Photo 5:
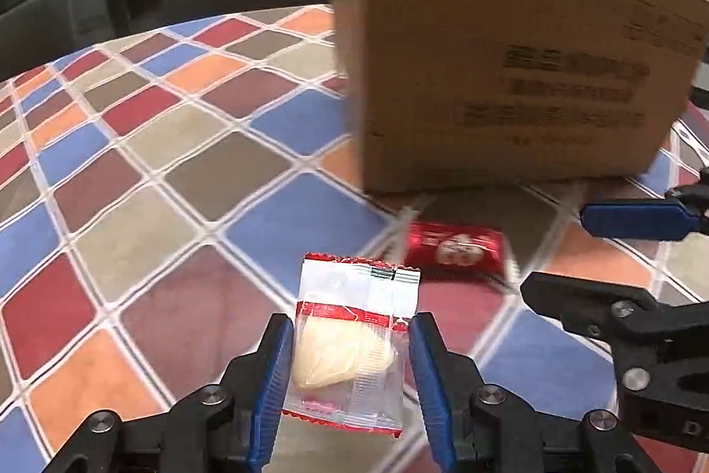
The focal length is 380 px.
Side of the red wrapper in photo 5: right.
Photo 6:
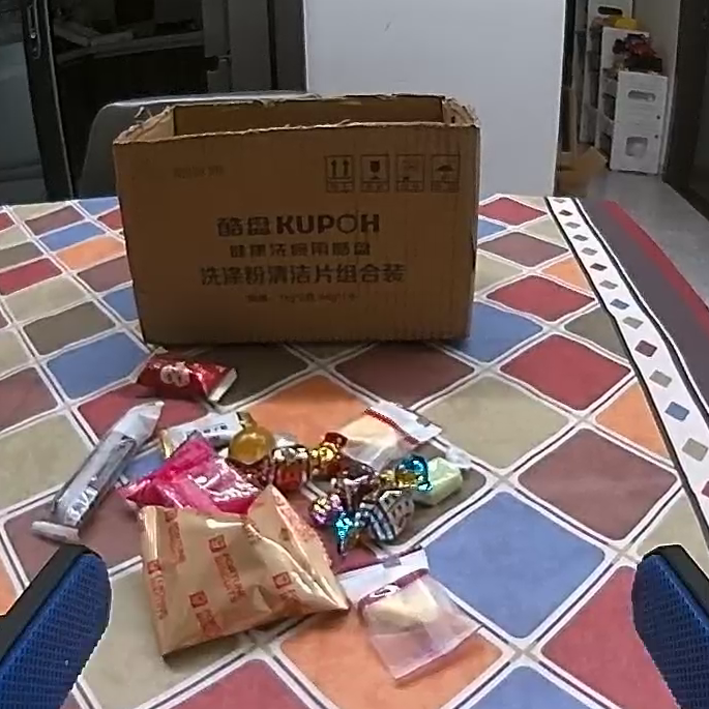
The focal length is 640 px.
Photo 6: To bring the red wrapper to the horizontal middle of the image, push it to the right.
